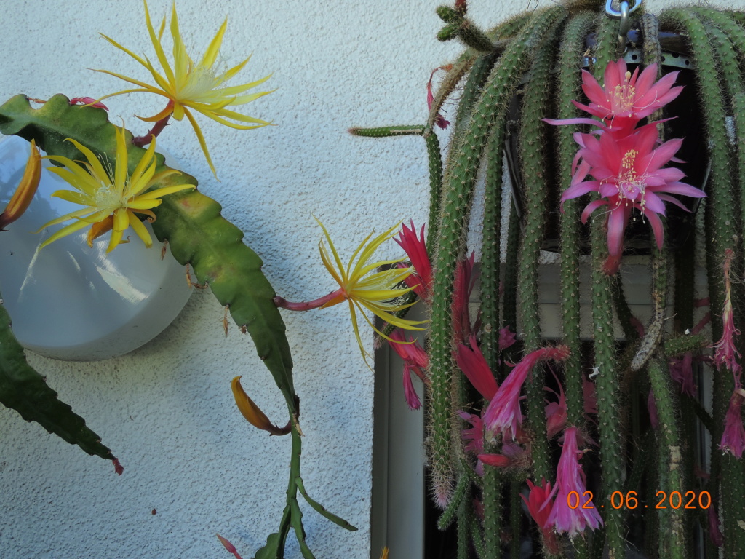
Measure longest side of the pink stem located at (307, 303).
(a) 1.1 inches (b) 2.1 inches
(b)

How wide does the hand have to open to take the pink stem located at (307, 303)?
0.3 inches

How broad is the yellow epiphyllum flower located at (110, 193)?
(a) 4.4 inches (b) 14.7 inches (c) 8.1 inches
(a)

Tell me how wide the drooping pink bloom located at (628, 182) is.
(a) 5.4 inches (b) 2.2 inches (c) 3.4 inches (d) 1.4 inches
(c)

